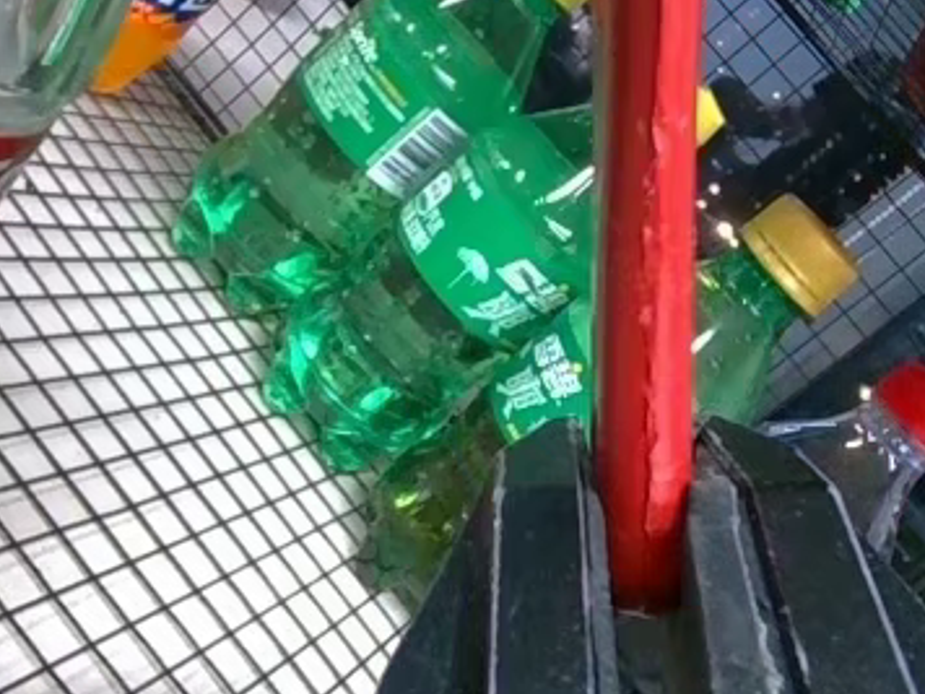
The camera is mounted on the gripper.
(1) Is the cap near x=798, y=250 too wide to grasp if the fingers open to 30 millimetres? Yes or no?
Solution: no
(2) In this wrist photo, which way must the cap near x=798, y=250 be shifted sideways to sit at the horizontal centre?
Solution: left
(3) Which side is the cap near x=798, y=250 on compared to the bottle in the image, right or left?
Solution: right
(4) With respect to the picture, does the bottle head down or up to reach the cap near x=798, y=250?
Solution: down
